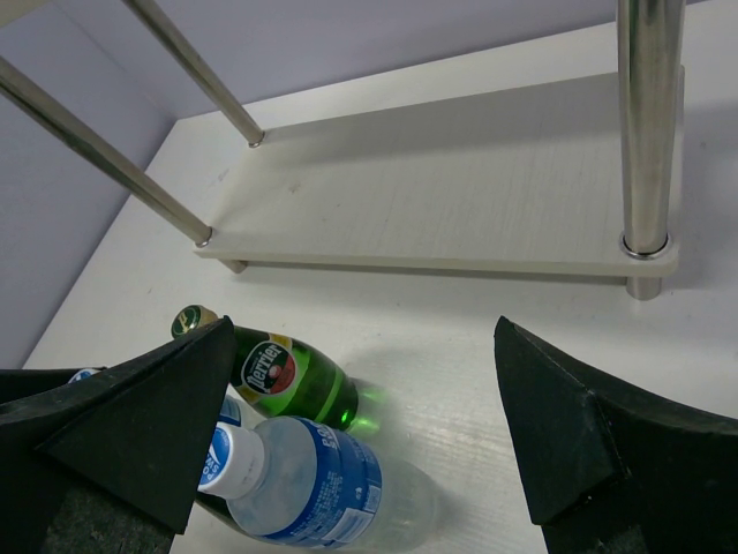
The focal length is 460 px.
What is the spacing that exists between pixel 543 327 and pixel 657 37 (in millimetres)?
238

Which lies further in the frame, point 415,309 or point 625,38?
point 415,309

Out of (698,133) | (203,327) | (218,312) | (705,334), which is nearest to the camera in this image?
(203,327)

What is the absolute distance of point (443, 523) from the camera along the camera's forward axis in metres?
0.335

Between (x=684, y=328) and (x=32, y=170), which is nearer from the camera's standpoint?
(x=684, y=328)

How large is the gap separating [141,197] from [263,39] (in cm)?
35.9

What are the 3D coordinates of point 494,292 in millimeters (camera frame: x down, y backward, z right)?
(16, -413, 105)

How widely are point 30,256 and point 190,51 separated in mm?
467

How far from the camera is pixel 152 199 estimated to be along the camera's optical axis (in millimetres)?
480

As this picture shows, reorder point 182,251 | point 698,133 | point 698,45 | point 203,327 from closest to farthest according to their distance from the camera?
1. point 203,327
2. point 698,133
3. point 698,45
4. point 182,251

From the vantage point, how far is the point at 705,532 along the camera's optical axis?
0.056 meters

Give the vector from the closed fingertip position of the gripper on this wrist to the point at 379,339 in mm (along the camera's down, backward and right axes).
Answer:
(45, -293, 7)

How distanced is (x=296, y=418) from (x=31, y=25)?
84.7 centimetres

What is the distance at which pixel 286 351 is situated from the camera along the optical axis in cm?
33.9

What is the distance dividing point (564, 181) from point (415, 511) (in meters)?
0.272

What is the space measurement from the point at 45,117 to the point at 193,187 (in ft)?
1.215

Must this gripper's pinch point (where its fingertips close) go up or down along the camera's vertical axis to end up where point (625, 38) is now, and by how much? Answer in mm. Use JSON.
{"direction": "up", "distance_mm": 121}

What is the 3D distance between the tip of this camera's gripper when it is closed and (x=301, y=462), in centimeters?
10.8

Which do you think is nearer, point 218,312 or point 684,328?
point 684,328

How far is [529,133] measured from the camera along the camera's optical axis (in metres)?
0.402

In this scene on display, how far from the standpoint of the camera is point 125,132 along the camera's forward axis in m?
0.855

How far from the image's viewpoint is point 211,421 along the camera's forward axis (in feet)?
0.428

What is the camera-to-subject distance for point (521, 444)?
118mm

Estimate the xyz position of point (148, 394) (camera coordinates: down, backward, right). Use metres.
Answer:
(0.025, -0.096, -0.049)

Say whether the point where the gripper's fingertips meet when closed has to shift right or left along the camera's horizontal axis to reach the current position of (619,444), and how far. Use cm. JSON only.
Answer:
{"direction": "right", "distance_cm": 4.2}

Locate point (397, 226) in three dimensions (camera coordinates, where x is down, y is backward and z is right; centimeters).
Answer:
(-4.4, -41.7, 1.7)

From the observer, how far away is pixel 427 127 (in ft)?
1.533
